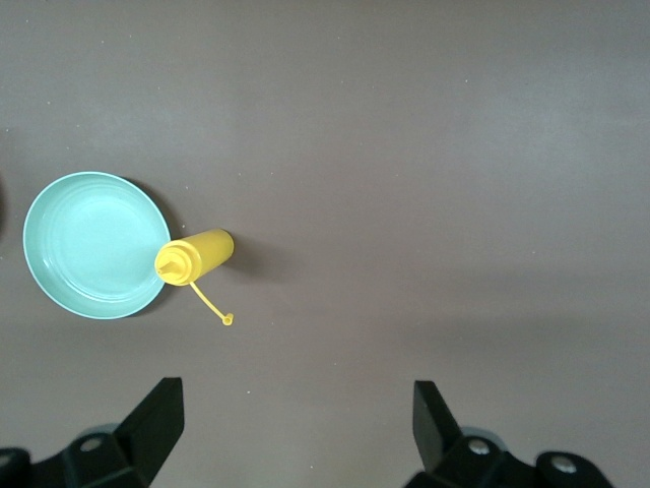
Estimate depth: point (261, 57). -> ~49.8 cm
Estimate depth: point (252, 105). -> ~50.7 cm
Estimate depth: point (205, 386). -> ~57.1 cm
